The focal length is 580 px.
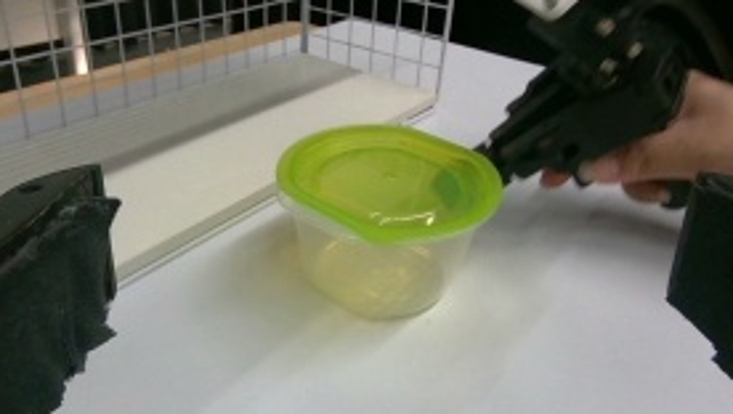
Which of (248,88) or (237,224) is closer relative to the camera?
(237,224)

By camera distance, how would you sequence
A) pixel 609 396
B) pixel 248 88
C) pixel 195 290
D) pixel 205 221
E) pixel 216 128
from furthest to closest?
pixel 248 88 > pixel 216 128 > pixel 205 221 > pixel 195 290 > pixel 609 396

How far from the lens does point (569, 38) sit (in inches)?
10.92

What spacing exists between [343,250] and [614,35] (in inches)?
6.15

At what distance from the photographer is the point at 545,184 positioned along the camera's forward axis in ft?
1.17

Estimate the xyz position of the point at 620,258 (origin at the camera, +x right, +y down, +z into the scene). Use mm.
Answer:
(148, 30, 346)

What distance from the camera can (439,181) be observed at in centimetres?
29.6

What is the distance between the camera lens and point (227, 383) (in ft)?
0.79

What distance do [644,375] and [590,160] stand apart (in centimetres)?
10.9

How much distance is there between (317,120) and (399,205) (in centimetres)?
17.9

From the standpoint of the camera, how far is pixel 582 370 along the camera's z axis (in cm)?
26.9

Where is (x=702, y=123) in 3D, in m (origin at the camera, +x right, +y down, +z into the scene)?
(0.172, -0.043, 0.302)

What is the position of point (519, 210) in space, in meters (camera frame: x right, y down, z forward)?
(0.098, 0.002, 0.379)

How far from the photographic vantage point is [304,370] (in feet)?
0.82

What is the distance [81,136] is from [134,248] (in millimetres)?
136

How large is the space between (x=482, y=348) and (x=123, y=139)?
0.878ft

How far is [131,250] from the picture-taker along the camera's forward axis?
0.29 m

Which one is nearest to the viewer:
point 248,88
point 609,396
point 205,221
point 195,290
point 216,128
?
point 609,396

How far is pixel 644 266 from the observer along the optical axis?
0.34 m

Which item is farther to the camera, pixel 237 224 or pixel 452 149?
pixel 237 224

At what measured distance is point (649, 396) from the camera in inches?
10.24

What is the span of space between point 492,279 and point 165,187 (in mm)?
195

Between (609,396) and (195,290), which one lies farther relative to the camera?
(195,290)
